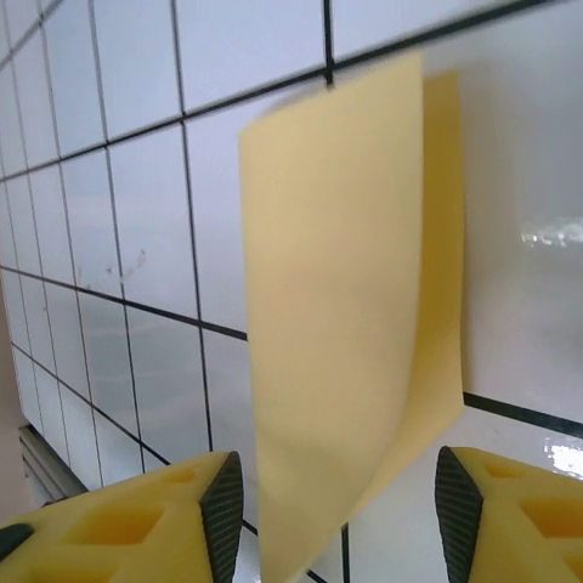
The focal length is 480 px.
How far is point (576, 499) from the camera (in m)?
0.069
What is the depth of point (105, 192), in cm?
31.1
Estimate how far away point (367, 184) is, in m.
0.139
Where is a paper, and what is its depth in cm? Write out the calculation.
Pixel: (351, 175)
Opposite edges: (346, 84), (368, 500)
Span in pixels = √((368 - 346)² + (500 - 84)²) = 417 px
Actual span ≈ 13.4 cm
Distance = focal length × actual span / span in pixels = 480 × 13.4 / 417 = 15.4 cm
